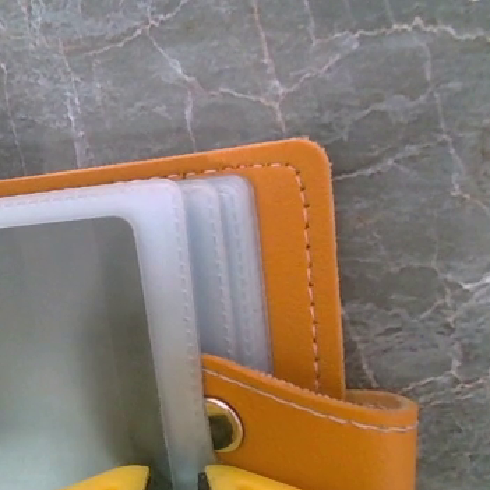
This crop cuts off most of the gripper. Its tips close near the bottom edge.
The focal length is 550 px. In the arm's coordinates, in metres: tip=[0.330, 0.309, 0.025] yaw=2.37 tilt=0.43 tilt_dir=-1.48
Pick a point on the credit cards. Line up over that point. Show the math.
Credit cards: pixel (20, 344)
Spot straight below the gripper: (180, 488)
Error right in the picture ≈ -0.027 m
Error up in the picture ≈ 0.024 m
Picture right, in the arm's axes = (cos(yaw), sin(yaw)) = (cos(2.37), sin(2.37)) = (-0.717, 0.697)
Picture up, in the arm's axes = (-sin(yaw), cos(yaw)) = (-0.697, -0.717)
Move = error right × picture right + error up × picture up = -0.027 × (-0.717, 0.697) + 0.024 × (-0.697, -0.717) = (0.003, -0.036) m
New position = tip + move = (0.330, 0.309) + (0.003, -0.036) = (0.333, 0.273) m
Distance to move = √(0.003² + (-0.036)²) = 0.036 m
Lined up before the move (within 0.02 m)? 0.036 ≥ 0.02, so no
